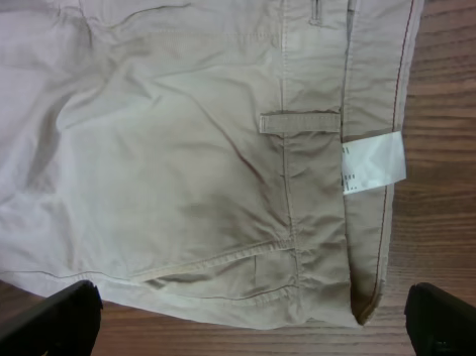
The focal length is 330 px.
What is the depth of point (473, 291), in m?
0.24
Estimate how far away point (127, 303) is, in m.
0.31
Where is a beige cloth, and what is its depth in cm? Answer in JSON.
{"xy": [130, 176], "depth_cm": 28.2}
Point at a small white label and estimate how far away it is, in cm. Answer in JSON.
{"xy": [373, 166], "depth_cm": 23.3}
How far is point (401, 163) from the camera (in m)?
0.23
